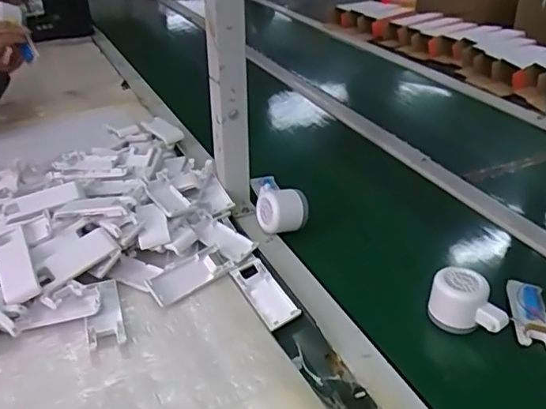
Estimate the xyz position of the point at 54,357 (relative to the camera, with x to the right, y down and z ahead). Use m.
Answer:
(-0.221, 0.155, 0.544)

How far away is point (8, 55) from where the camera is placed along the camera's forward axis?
1057 mm

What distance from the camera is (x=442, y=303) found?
589 millimetres

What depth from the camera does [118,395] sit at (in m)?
0.51

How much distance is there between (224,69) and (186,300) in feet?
0.99

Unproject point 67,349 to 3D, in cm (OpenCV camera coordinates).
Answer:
(-21.1, 14.9, 55.2)

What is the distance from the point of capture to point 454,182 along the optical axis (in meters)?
0.93

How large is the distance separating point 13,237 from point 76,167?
221mm

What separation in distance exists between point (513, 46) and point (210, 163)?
39.46 inches

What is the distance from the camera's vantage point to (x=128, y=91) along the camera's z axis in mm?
1192

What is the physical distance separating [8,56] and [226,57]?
602 mm

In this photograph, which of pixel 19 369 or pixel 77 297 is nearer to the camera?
pixel 19 369

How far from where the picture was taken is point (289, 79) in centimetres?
140.9

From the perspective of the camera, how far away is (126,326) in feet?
1.89

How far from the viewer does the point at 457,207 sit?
3.609ft

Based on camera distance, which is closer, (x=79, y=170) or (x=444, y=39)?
(x=79, y=170)

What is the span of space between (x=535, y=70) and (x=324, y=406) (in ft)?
3.43

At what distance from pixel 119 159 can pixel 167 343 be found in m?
0.36

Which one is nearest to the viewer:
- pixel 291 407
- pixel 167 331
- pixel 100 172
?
pixel 291 407

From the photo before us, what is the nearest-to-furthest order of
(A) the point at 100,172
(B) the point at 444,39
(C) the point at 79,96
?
1. (A) the point at 100,172
2. (C) the point at 79,96
3. (B) the point at 444,39

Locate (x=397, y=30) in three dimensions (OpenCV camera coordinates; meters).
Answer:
(0.370, -0.516, 1.583)

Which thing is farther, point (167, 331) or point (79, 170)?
point (79, 170)

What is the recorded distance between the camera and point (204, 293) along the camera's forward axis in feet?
2.06
